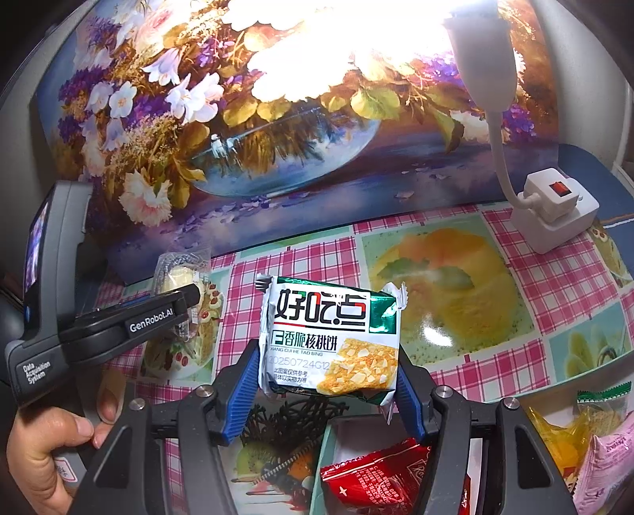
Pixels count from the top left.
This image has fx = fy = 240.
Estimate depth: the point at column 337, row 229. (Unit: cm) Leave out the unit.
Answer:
21.9
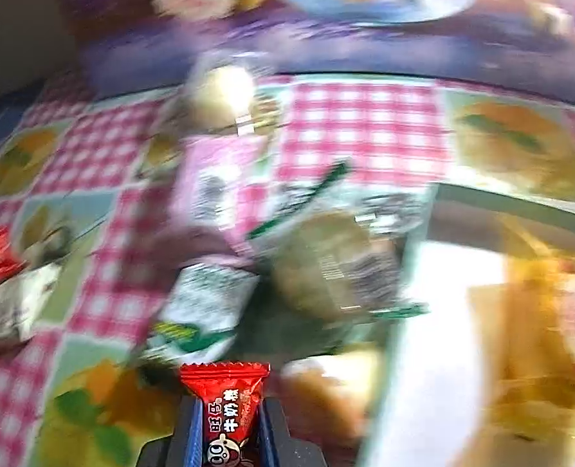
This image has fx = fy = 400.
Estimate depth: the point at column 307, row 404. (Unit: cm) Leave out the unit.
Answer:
16.1
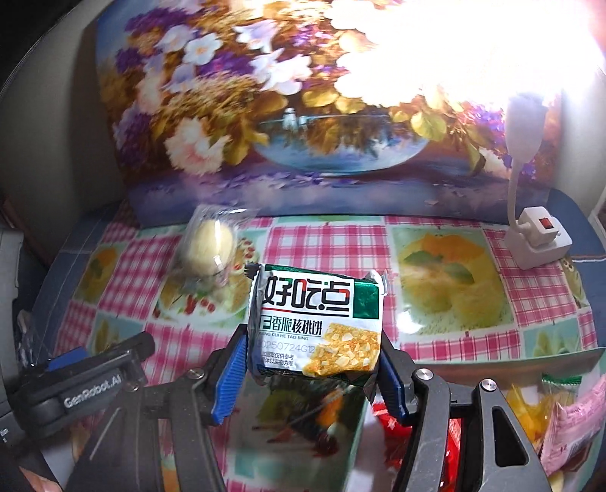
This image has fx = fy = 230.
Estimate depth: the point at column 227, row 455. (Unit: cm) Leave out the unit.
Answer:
12.6
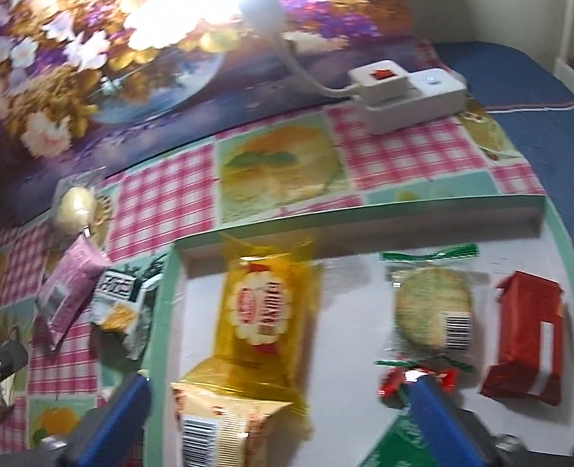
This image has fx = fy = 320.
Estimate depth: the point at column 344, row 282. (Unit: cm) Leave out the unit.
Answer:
21.4
